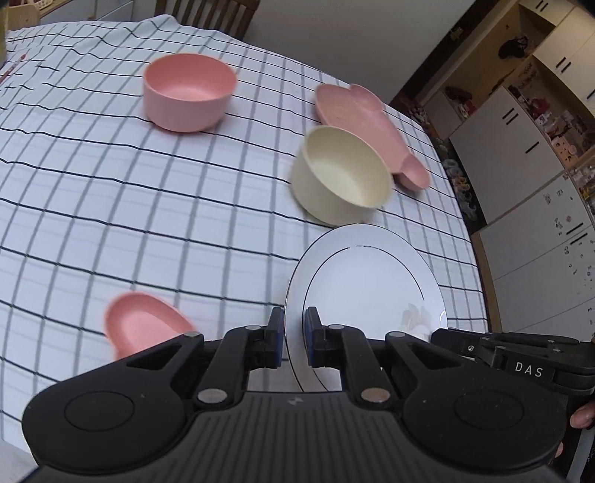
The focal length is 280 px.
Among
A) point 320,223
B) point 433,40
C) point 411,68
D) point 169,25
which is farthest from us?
point 411,68

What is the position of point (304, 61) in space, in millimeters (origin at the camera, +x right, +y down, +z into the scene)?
(44, -818, 1024)

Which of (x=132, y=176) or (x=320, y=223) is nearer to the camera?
(x=132, y=176)

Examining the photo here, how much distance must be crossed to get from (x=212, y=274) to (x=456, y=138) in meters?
2.686

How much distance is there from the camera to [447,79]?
2212 mm

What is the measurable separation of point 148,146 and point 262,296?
0.200 meters

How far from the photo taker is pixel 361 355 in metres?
0.081

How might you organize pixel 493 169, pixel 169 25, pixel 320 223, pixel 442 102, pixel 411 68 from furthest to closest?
pixel 442 102 → pixel 493 169 → pixel 411 68 → pixel 169 25 → pixel 320 223

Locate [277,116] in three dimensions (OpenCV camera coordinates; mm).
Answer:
(-23, -185, 359)

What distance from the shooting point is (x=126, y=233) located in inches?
8.33

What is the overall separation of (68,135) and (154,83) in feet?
0.387

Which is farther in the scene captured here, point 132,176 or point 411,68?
point 411,68

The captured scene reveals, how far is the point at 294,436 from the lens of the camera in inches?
1.84

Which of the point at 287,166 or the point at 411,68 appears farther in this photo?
the point at 411,68

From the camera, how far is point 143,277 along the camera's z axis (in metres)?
0.203

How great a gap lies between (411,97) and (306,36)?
2.297 metres

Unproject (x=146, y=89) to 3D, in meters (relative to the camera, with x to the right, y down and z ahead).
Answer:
(-0.152, -0.164, 0.224)

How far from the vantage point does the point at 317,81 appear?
0.459 m

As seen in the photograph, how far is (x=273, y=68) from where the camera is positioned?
16.60 inches

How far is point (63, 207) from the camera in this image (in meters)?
0.191

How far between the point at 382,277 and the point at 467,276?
276 mm

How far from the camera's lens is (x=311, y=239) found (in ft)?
0.942

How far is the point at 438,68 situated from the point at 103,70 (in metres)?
3.184
